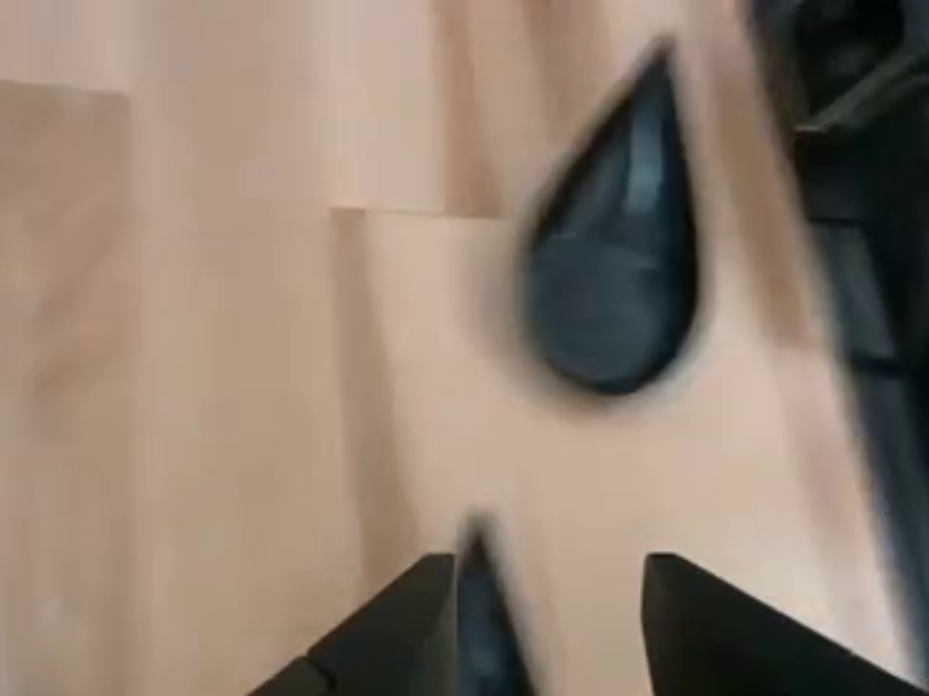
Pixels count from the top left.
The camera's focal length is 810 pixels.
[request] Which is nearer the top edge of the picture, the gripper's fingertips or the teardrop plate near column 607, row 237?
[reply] The teardrop plate near column 607, row 237
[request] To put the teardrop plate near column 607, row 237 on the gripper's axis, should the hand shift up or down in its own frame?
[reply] Up
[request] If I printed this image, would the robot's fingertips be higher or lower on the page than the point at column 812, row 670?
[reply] Higher
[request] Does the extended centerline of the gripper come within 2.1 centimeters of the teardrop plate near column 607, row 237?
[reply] No
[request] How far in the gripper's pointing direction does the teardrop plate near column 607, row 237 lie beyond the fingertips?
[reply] 112 millimeters
